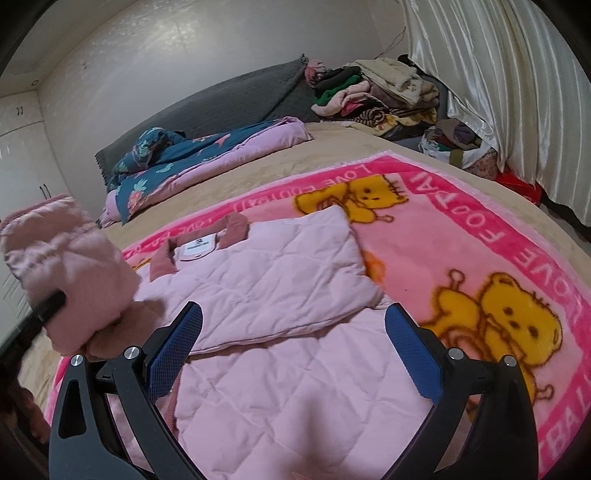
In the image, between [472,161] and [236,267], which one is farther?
[472,161]

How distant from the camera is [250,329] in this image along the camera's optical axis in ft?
0.710

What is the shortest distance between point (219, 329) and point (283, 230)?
17.1 centimetres

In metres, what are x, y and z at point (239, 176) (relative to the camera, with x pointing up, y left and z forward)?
(0.283, 0.240, 0.938)

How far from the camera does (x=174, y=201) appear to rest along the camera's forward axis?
39.10 inches

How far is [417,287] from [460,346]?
0.094 meters

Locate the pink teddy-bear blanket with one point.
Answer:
(491, 235)

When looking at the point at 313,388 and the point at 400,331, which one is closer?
the point at 400,331

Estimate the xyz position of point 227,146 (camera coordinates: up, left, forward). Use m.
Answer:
(0.526, 0.371, 1.137)

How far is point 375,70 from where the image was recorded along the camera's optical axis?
1.200 meters

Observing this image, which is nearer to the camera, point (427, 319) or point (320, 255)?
point (427, 319)

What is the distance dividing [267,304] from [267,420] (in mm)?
122

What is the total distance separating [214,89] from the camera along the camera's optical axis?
5.101 ft

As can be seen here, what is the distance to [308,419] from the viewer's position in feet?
0.463

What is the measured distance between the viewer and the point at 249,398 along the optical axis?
6.64 inches

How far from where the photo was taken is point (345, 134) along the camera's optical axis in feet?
3.369

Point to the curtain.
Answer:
[517, 92]

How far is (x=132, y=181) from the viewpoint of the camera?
1.108m

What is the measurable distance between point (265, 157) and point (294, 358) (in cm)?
103.4
